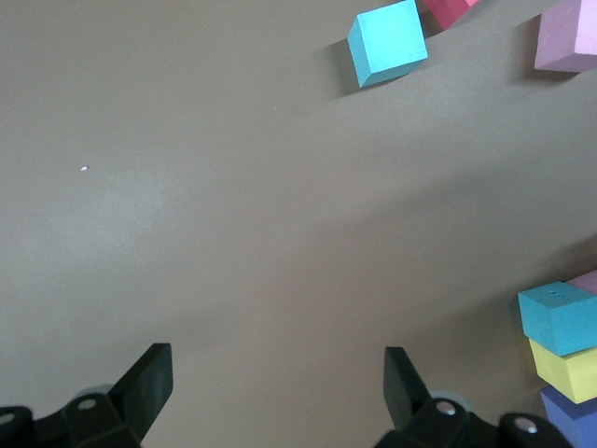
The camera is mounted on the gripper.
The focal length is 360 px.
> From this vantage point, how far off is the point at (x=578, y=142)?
448 millimeters
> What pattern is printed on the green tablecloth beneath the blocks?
The surface is plain grey, not a green tablecloth.
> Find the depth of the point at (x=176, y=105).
419 millimeters
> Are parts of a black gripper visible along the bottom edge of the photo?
Yes, they are.
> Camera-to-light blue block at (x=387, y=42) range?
364 millimeters
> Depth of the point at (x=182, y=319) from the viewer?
455 millimeters
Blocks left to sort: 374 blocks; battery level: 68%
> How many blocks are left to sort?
374 blocks
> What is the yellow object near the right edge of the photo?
It is a yellow block positioned among other coloured blocks.
